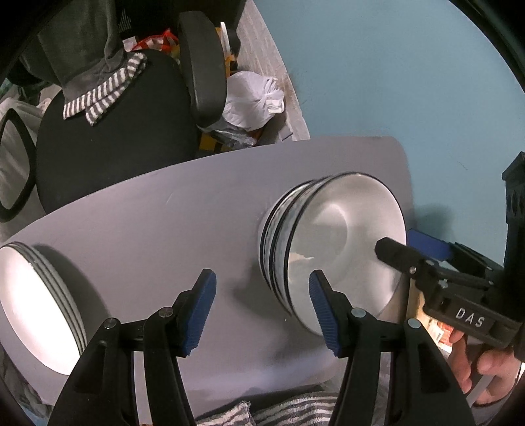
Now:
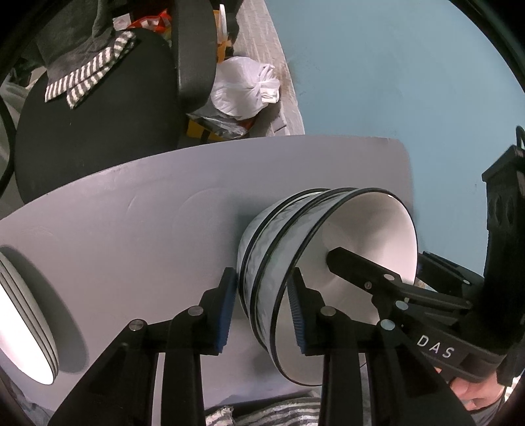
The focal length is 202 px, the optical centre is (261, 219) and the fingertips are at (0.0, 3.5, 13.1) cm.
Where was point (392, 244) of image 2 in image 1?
[384, 229]
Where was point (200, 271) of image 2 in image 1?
[222, 265]
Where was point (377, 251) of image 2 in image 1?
[372, 237]
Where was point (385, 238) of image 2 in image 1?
[376, 223]
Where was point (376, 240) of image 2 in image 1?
[367, 225]
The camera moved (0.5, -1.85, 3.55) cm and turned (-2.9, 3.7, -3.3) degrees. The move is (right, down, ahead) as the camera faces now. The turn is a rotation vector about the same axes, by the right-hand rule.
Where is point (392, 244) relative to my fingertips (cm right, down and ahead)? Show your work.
In image 1: (384, 229)
Lens distortion: too large to triangulate
Depth ~ 11.3 cm
Right of the camera ~ 8.7 cm
Down from the camera ~ 1.6 cm
From the fingertips = (right, down, depth) - fingertips = (8.7, 1.6, 11.3) - (0.0, 3.5, 13.1) = (8.7, -1.9, -1.8) cm
Would the fingertips close on that exact spot? no
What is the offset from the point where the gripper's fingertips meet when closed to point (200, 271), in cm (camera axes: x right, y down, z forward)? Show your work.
In image 1: (222, 265)
Lens distortion: too large to triangulate
Depth ~ 15.2 cm
Right of the camera ~ -4.8 cm
Down from the camera ~ 4.1 cm
From the fingertips = (right, down, depth) - fingertips = (-4.8, 4.1, 15.2) - (0.0, 3.5, 13.1) = (-4.8, 0.6, 2.1) cm
Would the fingertips close on that exact spot? no
